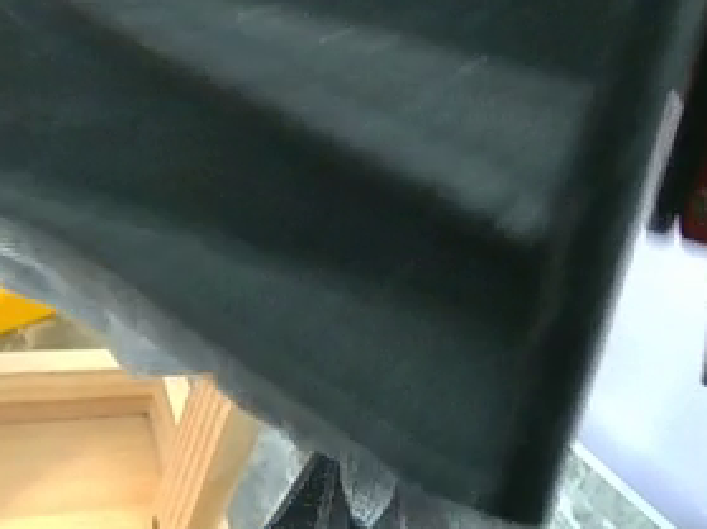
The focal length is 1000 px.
[request] Okay, the spot at pixel <647, 115> versus the spot at pixel <138, 436>: which one's closer to the camera?
[reply] Of the two, the spot at pixel <647, 115> and the spot at pixel <138, 436>, the one nearest the camera is the spot at pixel <647, 115>.
[request] How much more depth does the spot at pixel <252, 517> have than the spot at pixel <482, 170>?
[reply] From the viewpoint, the spot at pixel <252, 517> is farther than the spot at pixel <482, 170> by approximately 21.1 inches.
[request] Is the spot at pixel <249, 97> less than 1 inch away from where the picture was taken?
[reply] No.
[request] How far away from the viewer does the spot at pixel <338, 482> sit?
[reply] In this image, the depth of the spot at pixel <338, 482> is roughly 5.0 inches.
[request] What's the depth of the spot at pixel <310, 191> in this frame?
[reply] The range from the camera to the spot at pixel <310, 191> is 2.7 inches.
[request] Between the spot at pixel <647, 115> and the spot at pixel <482, 170>, what's the distance?
[reply] A string stretched from the spot at pixel <647, 115> to the spot at pixel <482, 170> would measure 0.4 inches.
